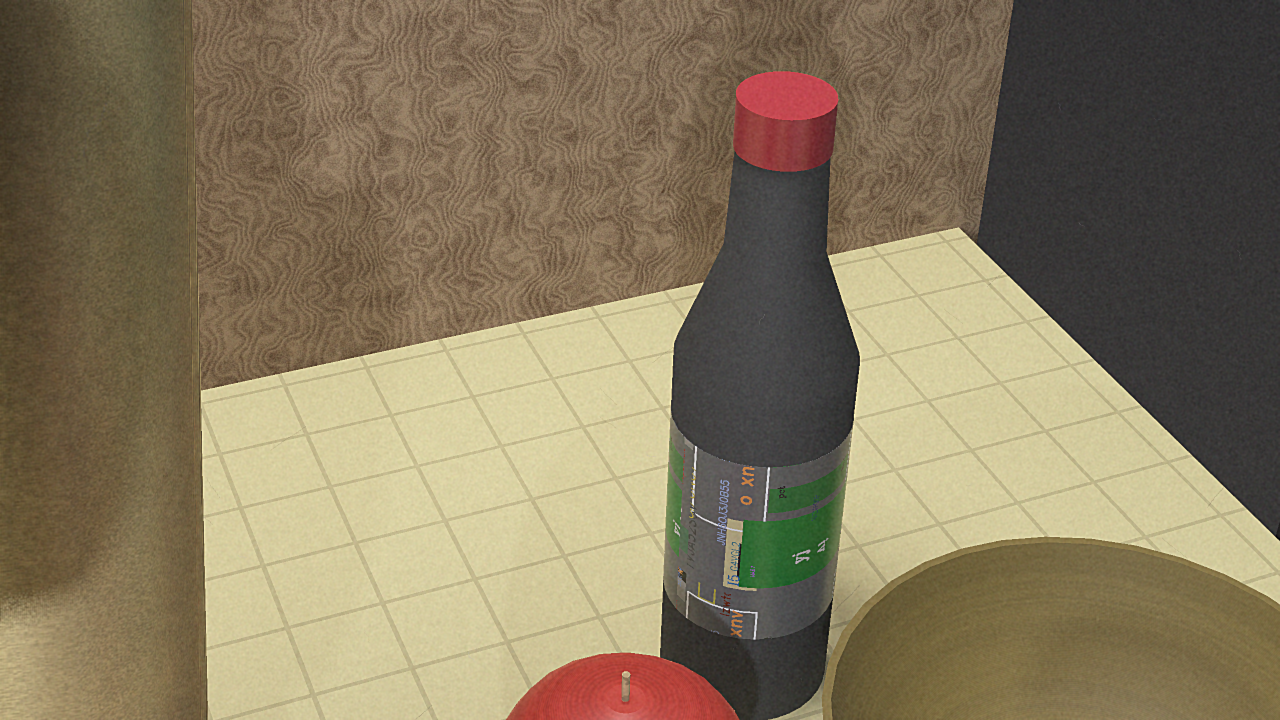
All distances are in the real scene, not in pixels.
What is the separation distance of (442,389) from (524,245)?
2.92 inches

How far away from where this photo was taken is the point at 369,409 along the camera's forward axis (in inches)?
32.11

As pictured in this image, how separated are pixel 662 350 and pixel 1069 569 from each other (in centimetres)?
23.7

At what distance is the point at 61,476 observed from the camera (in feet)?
1.153

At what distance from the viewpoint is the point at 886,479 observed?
0.787m

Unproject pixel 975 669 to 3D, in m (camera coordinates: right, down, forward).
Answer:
(0.117, 0.108, 0.676)

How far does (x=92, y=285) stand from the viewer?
1.120ft

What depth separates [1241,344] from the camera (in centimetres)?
210.5

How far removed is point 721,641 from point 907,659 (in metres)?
0.065

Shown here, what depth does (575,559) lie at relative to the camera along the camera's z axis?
0.743m

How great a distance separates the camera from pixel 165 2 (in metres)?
0.338

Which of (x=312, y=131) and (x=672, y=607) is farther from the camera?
(x=312, y=131)

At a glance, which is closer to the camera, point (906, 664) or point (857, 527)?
point (906, 664)

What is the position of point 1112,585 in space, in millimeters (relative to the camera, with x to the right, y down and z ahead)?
(167, 80, 682)

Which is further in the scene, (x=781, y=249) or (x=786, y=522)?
(x=786, y=522)

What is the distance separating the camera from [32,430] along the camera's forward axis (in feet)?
1.135

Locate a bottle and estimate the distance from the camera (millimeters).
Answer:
[762, 418], 598 millimeters

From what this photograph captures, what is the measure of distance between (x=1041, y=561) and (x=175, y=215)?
0.410 metres
